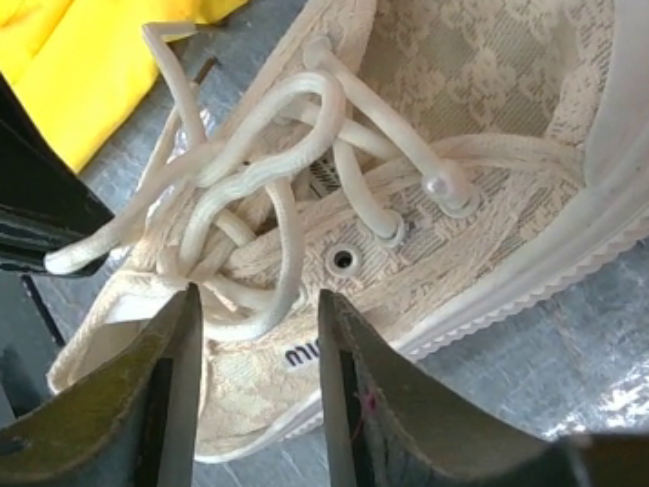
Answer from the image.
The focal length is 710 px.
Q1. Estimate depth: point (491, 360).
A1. 222 mm

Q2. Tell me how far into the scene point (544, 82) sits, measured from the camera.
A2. 159 mm

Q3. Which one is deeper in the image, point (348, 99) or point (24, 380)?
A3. point (24, 380)

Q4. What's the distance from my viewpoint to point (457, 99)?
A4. 174 mm

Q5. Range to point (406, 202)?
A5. 163 mm

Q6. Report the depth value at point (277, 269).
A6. 173 mm

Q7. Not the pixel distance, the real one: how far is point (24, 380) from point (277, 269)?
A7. 304 mm

